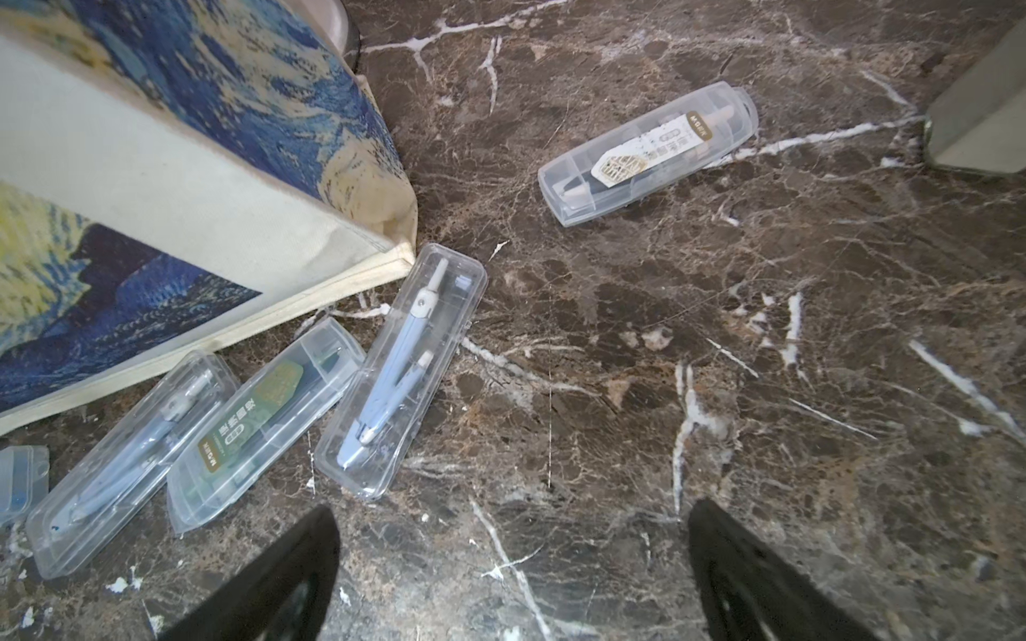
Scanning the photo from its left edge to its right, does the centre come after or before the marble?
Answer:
before
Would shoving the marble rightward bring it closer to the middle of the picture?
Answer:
no
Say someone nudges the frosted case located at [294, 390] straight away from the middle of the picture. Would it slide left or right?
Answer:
left
